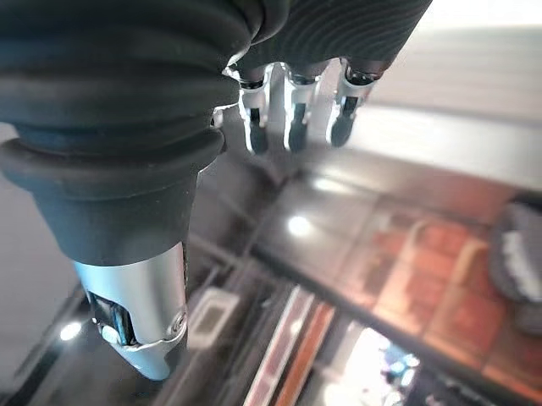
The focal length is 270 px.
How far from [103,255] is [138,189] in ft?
0.064

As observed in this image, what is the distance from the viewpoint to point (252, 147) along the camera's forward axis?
193 mm

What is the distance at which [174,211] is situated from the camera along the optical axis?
6.4 centimetres

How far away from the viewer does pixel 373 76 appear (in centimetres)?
12.5

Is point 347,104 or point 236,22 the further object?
point 347,104

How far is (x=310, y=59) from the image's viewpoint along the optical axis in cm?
9.7

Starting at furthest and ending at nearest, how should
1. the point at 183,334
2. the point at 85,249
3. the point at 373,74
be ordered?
the point at 373,74 → the point at 183,334 → the point at 85,249

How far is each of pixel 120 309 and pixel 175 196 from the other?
0.035 metres

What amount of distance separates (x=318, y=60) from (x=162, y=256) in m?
0.088

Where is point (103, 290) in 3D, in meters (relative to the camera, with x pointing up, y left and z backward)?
(-0.019, 0.039, -0.067)

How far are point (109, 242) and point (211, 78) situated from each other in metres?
0.041

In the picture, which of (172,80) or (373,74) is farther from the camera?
(373,74)

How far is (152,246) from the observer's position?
2.53 inches

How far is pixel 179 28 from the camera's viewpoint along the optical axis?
1.73 inches

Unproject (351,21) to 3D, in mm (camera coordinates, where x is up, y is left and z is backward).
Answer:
(58, -27, -79)

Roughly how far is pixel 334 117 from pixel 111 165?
0.497ft

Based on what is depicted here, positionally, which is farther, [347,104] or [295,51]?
[347,104]

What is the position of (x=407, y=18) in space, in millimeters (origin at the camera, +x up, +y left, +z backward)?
(60, -45, -81)

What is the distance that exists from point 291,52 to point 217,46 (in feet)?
0.166

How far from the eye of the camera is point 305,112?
15.9 centimetres

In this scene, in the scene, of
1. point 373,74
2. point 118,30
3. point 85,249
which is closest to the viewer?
point 118,30

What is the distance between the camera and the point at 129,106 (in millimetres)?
44

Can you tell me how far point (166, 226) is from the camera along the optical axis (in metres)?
0.064
